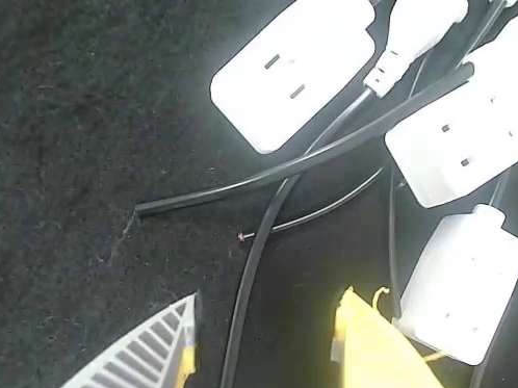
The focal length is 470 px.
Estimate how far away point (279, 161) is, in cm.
16.7
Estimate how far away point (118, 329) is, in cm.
16.5
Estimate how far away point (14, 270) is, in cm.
15.9
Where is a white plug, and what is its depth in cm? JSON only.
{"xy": [289, 72], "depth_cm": 14.3}
